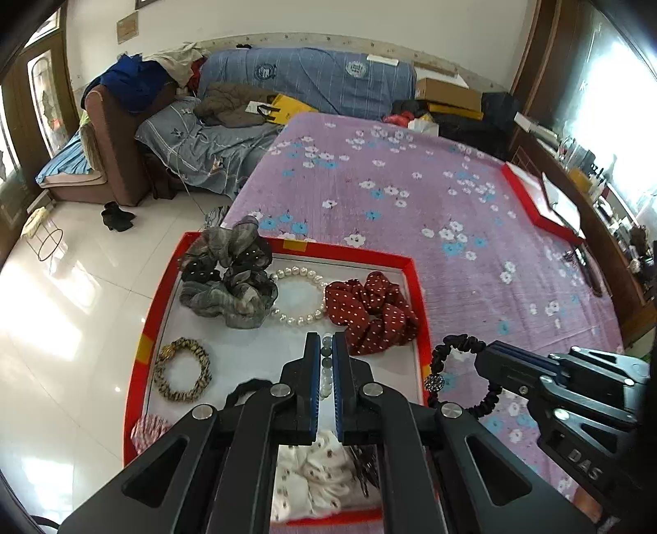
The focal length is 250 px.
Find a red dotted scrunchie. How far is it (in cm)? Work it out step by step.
Location: (372, 311)
Edges: (361, 282), (384, 350)
Apparent size = sqrt((384 - 361)^2 + (350 - 282)^2) = 72 px
Physical size ≈ 6.8 cm
Distance from the camera = focal length * physical size / apparent size = 250 * 6.8 / 72 = 23.6 cm
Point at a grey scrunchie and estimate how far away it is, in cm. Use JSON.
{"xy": [230, 279], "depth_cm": 21.3}
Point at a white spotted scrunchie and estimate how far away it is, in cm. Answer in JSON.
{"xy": [320, 485], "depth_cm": 13.6}
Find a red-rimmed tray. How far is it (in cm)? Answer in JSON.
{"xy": [415, 279], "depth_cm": 26.9}
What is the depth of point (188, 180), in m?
1.198
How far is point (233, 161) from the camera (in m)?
1.105
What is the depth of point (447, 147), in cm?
55.6
